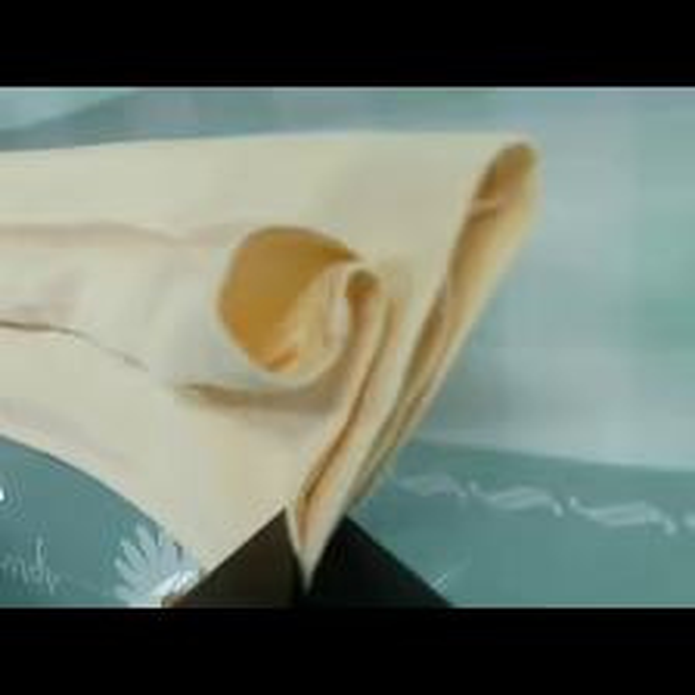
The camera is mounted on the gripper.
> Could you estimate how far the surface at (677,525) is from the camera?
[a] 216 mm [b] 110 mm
a
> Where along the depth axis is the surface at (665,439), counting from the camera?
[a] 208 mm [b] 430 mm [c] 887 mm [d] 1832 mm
a
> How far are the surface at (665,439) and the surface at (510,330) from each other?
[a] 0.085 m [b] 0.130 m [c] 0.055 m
c
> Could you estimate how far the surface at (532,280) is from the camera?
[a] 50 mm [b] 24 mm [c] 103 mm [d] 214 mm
d
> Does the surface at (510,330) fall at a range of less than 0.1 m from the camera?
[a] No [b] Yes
a
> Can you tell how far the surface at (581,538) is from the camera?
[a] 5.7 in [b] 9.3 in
b
